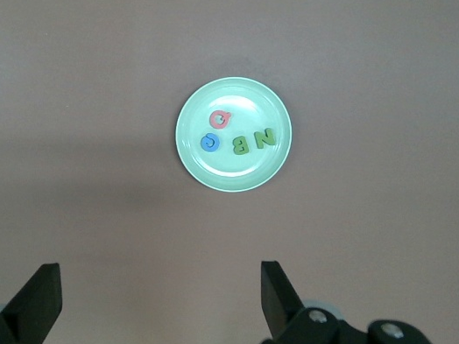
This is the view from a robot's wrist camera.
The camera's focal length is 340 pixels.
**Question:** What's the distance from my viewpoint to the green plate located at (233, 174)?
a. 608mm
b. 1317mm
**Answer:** a

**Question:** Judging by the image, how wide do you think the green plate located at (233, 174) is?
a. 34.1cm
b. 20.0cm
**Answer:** b

